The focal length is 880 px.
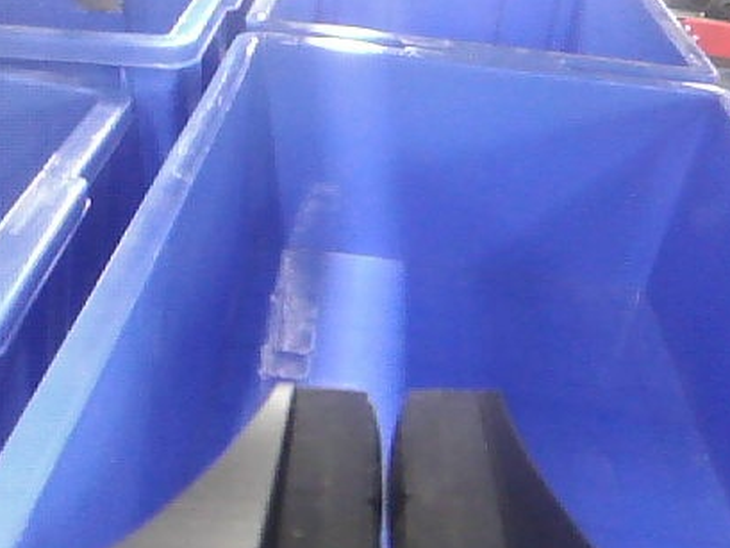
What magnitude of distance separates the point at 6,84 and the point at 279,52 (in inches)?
7.09

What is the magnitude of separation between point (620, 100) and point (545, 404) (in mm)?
215

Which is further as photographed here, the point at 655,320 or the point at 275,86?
the point at 655,320

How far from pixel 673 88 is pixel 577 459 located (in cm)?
26.3

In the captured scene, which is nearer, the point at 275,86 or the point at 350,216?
the point at 275,86

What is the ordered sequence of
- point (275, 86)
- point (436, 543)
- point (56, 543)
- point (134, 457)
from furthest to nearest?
point (275, 86) > point (134, 457) > point (56, 543) > point (436, 543)

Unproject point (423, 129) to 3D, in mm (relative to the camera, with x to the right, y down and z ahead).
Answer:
(42, -102, 620)

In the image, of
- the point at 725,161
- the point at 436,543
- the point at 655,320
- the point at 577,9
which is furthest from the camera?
the point at 577,9

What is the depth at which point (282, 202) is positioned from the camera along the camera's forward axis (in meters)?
0.655

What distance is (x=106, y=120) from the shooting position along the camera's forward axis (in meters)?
0.474

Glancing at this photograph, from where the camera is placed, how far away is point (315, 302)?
2.056 ft

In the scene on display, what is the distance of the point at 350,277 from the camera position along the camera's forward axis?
65.7cm

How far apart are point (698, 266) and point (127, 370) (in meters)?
0.401

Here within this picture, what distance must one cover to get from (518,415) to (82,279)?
0.275 meters

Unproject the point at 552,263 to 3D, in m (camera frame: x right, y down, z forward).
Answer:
(0.143, -0.008, 0.673)

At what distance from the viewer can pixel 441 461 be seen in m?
0.097

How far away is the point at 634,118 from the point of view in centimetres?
61.1

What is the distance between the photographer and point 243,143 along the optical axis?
534 millimetres

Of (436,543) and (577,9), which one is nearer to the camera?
(436,543)

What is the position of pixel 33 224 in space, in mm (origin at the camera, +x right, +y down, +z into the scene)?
(-144, -22, 382)

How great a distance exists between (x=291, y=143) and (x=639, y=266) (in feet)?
0.909

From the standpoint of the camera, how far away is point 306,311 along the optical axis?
0.617 meters

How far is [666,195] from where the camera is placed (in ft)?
2.086
